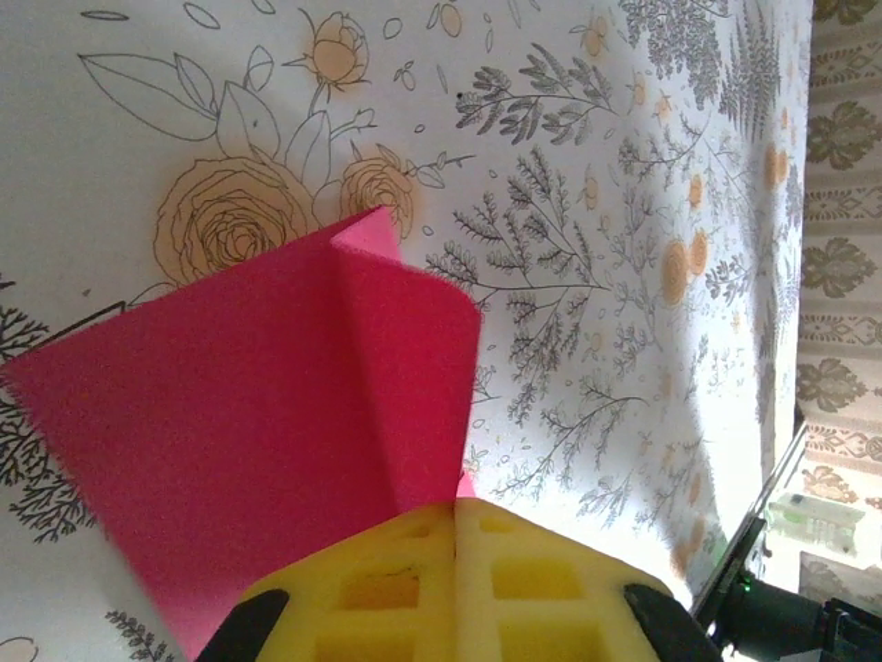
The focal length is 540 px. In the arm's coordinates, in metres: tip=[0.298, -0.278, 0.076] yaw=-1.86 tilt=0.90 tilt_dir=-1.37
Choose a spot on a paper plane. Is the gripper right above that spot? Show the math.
Paper plane: pixel (262, 428)
Spot straight below the gripper: (291, 465)
Gap right in the image ≈ -0.007 m
Gap up in the image ≈ 0.010 m
Image right, in the arm's axes = (cos(yaw), sin(yaw)) = (cos(-1.86), sin(-1.86)) = (-0.285, -0.958)
Image up, in the arm's axes = (-sin(yaw), cos(yaw)) = (0.958, -0.285)
Move = gap right × image right + gap up × image up = -0.007 × (-0.285, -0.958) + 0.010 × (0.958, -0.285) = (0.012, 0.004) m
Target = tip + move = (0.298, -0.278) + (0.012, 0.004) = (0.310, -0.274) m
Length of the move = √(0.012² + 0.004²) = 0.013 m
Lined up (within 0.02 m)? 0.013 < 0.02, so yes
